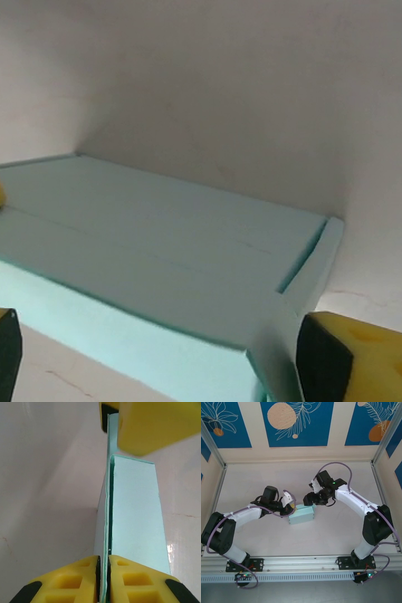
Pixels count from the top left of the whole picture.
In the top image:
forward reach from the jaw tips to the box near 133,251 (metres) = 0.033
